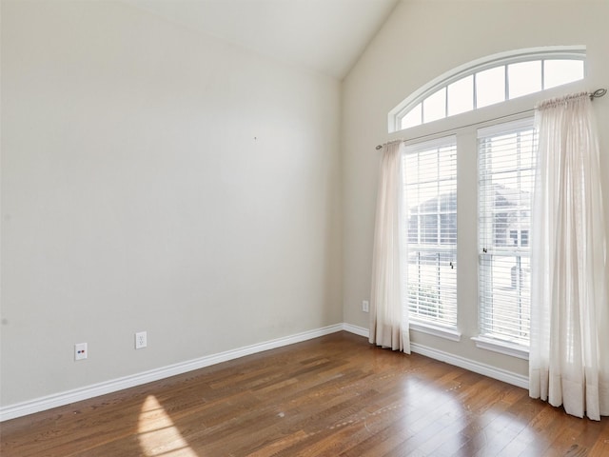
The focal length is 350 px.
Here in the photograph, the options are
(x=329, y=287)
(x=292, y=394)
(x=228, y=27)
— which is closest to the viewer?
(x=292, y=394)

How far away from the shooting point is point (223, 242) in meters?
3.29

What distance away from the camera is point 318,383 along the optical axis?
2.82 m

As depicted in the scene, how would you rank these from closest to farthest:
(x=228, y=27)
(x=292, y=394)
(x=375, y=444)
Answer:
1. (x=375, y=444)
2. (x=292, y=394)
3. (x=228, y=27)

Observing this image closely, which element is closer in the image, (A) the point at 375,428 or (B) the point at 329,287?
(A) the point at 375,428

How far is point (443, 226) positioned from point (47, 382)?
11.3 feet

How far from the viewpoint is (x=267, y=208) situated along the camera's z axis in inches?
143

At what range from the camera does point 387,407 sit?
7.91ft

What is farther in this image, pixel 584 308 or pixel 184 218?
pixel 184 218

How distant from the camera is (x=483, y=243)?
299cm

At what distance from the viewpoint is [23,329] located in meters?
2.36

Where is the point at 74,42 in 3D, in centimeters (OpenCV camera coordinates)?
(-169, -137, 254)

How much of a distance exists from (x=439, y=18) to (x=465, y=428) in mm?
3437

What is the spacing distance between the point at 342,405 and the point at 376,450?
53cm

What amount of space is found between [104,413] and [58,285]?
0.95 m

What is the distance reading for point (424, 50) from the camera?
3.40 meters

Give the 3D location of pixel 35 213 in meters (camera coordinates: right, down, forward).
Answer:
(-1.87, -0.10, 2.40)

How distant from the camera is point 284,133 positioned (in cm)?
376

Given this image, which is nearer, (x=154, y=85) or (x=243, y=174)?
(x=154, y=85)

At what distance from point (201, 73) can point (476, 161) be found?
102 inches

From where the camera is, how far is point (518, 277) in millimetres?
2787

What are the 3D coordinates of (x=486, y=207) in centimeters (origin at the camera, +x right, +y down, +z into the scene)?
(157, -18, 297)

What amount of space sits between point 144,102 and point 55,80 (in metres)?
0.59
